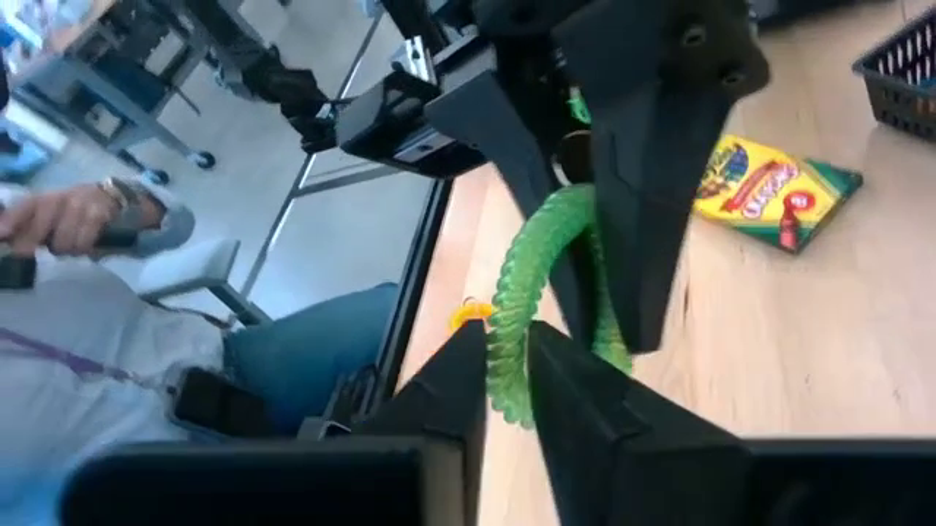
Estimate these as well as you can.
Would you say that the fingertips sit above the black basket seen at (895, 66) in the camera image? No.
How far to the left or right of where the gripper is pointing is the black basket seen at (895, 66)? 27.2 cm to the right.
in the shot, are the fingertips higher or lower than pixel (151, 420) Higher.
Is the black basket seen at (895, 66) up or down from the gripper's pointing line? Up.
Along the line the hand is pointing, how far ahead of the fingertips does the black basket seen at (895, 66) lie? 24.1 cm.
